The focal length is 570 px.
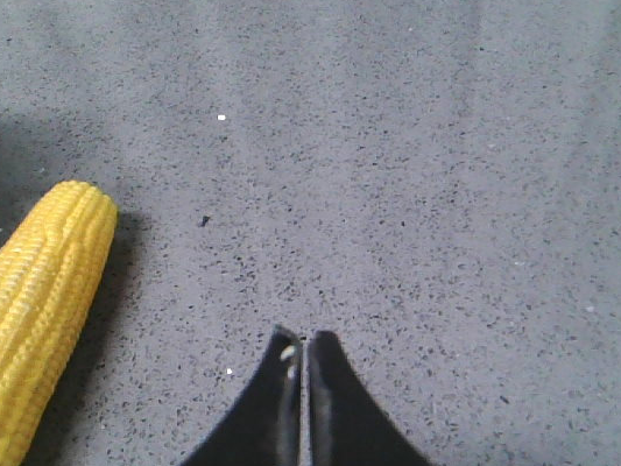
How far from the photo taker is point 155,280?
0.991 ft

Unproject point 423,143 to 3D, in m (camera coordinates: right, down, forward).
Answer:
(0.071, -0.056, 0.356)

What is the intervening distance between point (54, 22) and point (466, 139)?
38.6cm

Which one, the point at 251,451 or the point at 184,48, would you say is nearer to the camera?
the point at 251,451

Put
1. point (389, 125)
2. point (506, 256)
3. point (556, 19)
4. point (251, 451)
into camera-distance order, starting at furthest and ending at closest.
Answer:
1. point (556, 19)
2. point (389, 125)
3. point (506, 256)
4. point (251, 451)

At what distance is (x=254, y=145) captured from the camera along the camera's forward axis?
37.0 cm

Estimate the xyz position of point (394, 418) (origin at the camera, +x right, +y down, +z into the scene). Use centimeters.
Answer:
(3.5, 7.7, 24.1)

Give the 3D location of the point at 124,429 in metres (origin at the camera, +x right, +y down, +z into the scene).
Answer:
(-0.080, 0.084, 0.249)

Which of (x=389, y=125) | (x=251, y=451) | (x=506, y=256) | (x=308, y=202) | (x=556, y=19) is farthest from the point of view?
(x=556, y=19)

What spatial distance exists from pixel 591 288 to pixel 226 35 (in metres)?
0.338

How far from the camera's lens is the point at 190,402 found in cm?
25.4

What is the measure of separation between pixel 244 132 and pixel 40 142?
142 mm

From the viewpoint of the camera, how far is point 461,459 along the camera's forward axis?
0.748 ft

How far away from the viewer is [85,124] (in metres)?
0.402

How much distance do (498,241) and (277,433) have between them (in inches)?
9.61

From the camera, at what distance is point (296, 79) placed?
0.416m

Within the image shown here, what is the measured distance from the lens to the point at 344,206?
1.068 ft

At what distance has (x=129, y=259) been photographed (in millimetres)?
313

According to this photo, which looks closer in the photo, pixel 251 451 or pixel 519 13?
pixel 251 451

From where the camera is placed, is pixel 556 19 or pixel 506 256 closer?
pixel 506 256

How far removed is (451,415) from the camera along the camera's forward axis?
240 millimetres

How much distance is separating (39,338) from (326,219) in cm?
15.5

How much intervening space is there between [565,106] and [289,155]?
17.9 centimetres
